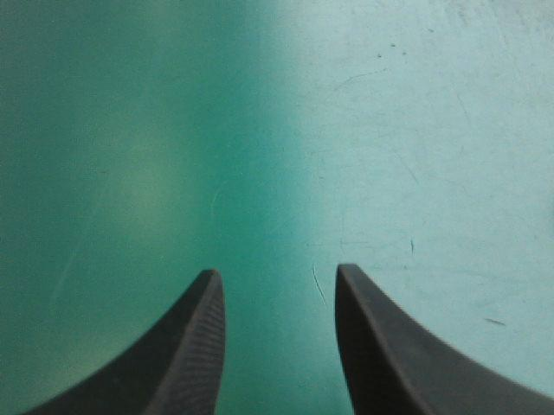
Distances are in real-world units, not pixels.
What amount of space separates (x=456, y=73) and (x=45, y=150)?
278 millimetres

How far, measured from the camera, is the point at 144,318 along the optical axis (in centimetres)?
22.8

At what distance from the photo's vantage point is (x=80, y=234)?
25.6 centimetres

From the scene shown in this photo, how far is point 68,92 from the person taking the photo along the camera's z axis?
31.3cm

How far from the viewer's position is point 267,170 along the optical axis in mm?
264

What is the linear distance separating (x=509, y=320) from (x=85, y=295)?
22.0 cm

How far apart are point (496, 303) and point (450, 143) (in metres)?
0.10

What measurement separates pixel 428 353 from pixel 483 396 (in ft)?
0.05

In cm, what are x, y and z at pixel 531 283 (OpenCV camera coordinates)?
(13.0, 4.9, 21.8)

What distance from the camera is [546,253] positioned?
22.4 cm

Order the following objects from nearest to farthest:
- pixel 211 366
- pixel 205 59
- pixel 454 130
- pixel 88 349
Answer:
pixel 211 366, pixel 88 349, pixel 454 130, pixel 205 59

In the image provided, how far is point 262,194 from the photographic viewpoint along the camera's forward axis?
0.843 feet

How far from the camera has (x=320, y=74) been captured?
297 millimetres

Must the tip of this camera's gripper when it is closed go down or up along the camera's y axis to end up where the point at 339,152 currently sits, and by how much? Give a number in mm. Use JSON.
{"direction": "up", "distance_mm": 52}

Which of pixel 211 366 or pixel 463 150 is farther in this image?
pixel 463 150

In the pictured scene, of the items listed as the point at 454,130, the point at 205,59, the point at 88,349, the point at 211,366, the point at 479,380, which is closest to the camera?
the point at 479,380

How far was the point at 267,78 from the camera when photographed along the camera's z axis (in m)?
0.30

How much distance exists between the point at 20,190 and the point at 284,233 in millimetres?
172

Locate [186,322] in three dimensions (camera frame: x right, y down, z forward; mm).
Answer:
(-18, 28, 88)

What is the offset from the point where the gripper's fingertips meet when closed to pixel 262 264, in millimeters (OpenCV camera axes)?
(-8, 12, 116)

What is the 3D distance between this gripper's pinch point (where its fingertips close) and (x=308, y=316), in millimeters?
107

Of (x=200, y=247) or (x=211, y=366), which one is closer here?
(x=211, y=366)

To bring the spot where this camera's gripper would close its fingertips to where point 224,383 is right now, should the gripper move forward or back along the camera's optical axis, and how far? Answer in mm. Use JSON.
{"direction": "forward", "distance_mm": 89}

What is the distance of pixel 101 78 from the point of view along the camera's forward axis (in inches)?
12.43

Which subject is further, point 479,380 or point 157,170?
point 157,170

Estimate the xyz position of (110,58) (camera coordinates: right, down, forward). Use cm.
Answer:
(-12.3, -9.7, 32.5)

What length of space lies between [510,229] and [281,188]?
0.415 feet
